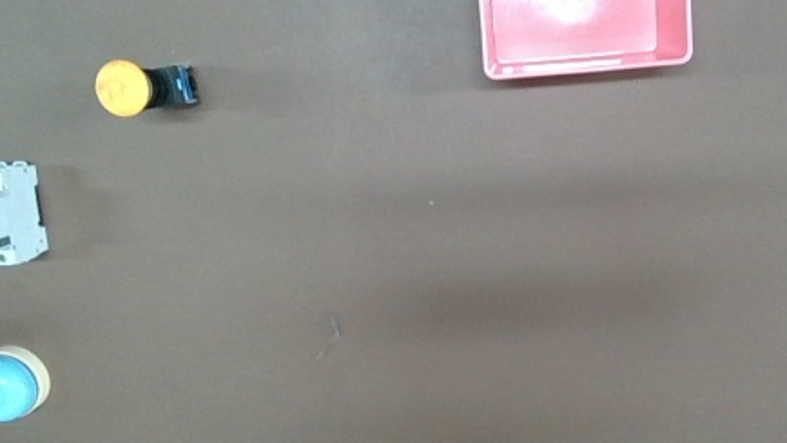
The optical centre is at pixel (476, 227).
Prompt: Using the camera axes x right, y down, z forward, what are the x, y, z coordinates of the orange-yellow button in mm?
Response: (-246, -100, 485)

